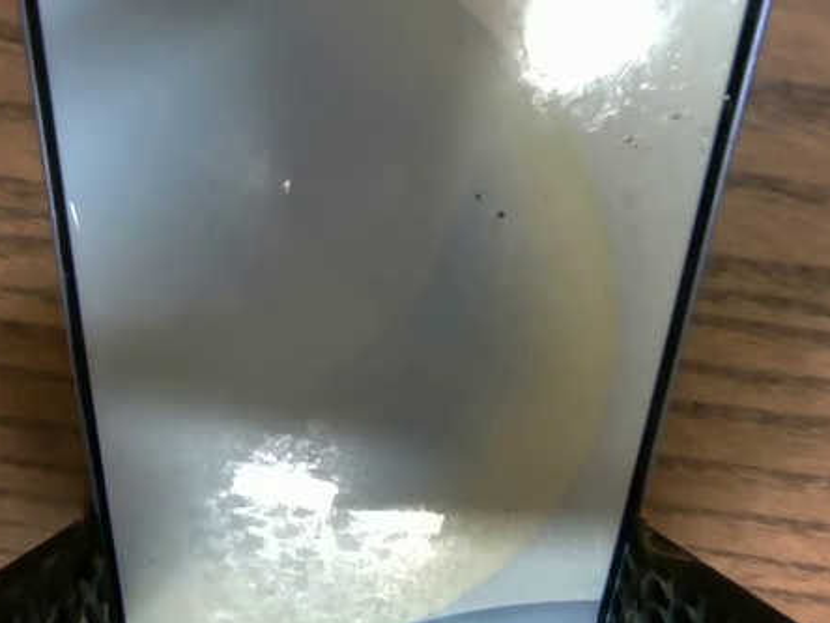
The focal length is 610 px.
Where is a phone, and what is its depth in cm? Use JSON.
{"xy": [387, 188], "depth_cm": 7.6}
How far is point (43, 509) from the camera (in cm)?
9.7
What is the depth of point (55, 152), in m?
0.08
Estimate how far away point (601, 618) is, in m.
0.10
